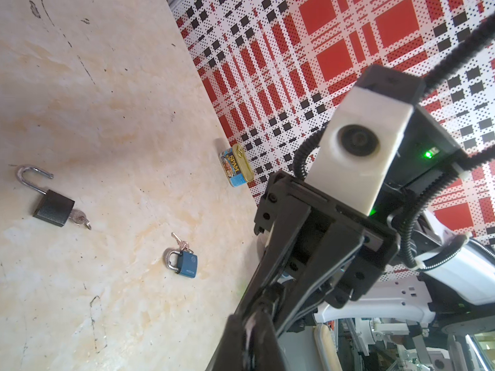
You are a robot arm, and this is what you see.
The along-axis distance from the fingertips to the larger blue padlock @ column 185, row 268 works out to 23.4 cm.
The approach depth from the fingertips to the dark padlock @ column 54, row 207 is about 16.4 cm.
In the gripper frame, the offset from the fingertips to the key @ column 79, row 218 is 20.3 cm to the left, 5.9 cm down and 18.0 cm forward.
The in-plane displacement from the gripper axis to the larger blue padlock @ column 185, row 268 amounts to 10.1 cm to the left and 18.4 cm down.
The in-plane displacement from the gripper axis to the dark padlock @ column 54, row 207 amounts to 21.2 cm to the left and 3.5 cm down.
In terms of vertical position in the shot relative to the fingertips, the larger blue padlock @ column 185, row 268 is further up.
